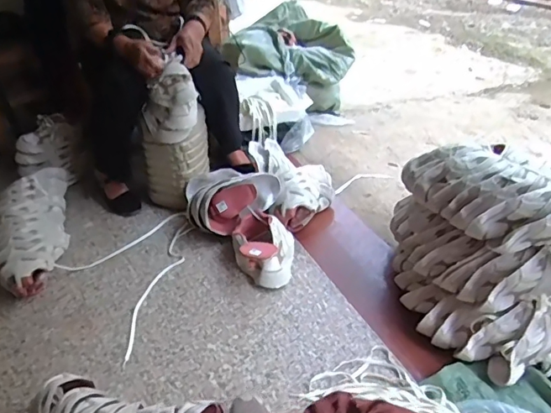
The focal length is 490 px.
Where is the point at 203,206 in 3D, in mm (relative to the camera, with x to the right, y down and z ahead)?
(-202, -1, 1355)

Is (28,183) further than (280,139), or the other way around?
(280,139)

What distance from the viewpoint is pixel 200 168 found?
1.52 meters

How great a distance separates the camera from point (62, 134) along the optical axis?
5.693ft

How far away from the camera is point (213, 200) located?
136.6 cm

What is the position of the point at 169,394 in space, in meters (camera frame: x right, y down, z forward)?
(-0.223, 0.394, 1.007)

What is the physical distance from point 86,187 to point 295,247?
811 mm

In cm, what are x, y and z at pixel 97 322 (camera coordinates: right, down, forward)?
(-43.7, 28.5, 116.5)

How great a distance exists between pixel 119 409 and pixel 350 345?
0.52 m

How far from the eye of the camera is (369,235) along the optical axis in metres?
1.41

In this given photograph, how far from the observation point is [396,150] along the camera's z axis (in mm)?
2007

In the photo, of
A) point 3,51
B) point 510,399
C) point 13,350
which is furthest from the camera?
point 3,51

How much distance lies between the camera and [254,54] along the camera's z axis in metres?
2.06

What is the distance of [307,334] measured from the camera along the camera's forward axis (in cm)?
113.4

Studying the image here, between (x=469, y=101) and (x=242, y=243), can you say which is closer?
(x=242, y=243)

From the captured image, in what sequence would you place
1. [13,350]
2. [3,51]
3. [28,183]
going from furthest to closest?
[3,51], [28,183], [13,350]

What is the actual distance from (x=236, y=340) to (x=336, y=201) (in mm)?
589

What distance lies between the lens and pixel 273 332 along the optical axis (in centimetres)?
114.1

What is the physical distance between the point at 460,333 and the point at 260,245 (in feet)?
1.65

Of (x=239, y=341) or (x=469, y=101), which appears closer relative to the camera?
(x=239, y=341)

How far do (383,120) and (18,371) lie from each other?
72.94 inches

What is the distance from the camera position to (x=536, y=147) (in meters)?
2.18

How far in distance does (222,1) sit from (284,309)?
167.9 cm
